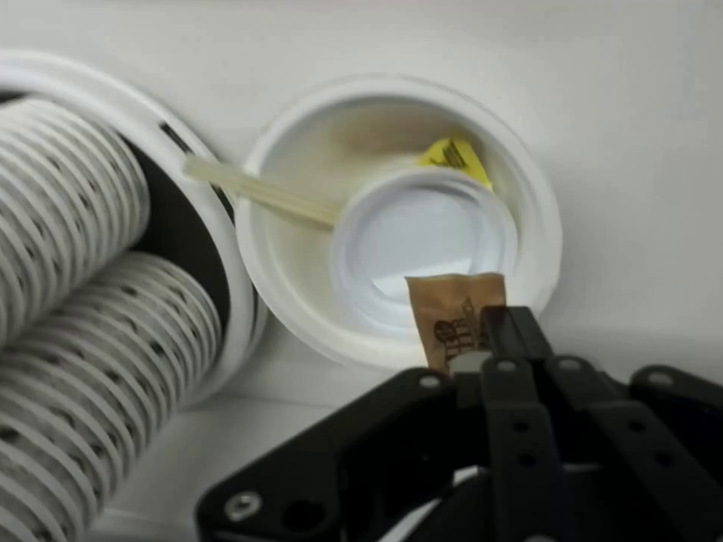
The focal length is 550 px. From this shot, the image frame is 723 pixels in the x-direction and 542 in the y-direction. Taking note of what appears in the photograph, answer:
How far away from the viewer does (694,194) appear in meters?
0.262

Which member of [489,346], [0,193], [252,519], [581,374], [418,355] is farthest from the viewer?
[418,355]

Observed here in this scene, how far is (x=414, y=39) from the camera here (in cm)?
26.0

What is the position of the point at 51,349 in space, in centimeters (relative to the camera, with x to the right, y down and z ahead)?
(-13.5, 3.5, 25.5)

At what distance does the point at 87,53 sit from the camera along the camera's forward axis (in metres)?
0.307

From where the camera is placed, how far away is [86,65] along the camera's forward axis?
0.289 metres

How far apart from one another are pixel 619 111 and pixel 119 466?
28.3 centimetres

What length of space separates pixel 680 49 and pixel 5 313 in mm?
303

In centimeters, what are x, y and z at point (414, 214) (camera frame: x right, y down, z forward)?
(2.6, -2.7, 26.8)

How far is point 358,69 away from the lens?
0.899 ft

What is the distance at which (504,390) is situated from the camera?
0.381ft

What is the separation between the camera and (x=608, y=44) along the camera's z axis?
240 millimetres

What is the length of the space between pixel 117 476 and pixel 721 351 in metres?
0.321

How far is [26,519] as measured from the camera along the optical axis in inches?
8.58

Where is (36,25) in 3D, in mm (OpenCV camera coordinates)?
(-169, -128, 306)

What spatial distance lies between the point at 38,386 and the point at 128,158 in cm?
11.7

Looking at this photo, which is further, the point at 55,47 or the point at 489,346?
the point at 55,47

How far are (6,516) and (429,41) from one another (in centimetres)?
25.8

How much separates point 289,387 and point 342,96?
0.240m

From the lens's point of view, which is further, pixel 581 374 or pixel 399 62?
pixel 399 62

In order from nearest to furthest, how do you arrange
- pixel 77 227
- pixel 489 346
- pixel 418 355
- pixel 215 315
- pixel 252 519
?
pixel 252 519
pixel 489 346
pixel 77 227
pixel 418 355
pixel 215 315

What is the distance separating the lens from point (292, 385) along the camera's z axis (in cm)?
40.2

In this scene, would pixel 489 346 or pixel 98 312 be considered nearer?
pixel 489 346
